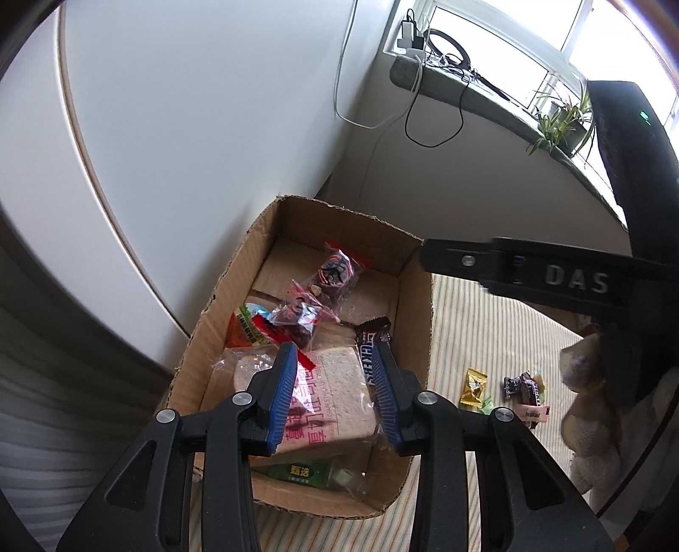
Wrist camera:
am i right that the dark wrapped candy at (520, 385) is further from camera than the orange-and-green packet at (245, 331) Yes.
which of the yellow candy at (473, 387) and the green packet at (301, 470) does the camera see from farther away The yellow candy.
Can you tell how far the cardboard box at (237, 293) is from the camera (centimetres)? 21.1 cm.
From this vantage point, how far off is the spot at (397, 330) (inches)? 9.8 in.
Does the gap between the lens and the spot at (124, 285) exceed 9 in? No.
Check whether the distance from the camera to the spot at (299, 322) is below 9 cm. No.
